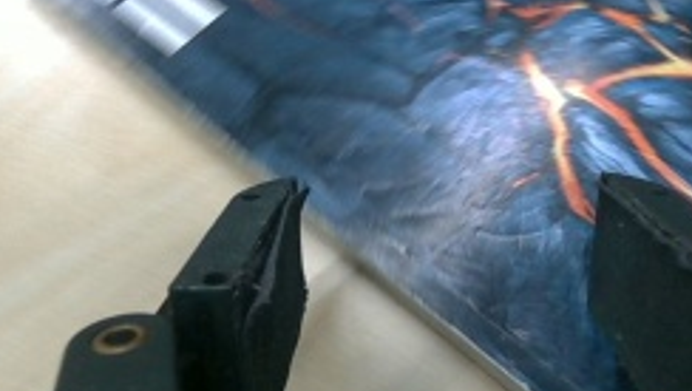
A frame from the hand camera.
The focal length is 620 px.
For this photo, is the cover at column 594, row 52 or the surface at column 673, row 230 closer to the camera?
The surface at column 673, row 230.

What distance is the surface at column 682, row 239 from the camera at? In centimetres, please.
Roughly 7.3 cm.

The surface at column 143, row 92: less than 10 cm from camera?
No.

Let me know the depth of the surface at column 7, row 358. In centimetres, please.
Roughly 12.3 cm.

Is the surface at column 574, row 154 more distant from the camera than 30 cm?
No.

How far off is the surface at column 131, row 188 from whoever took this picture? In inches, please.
Roughly 5.4 in.

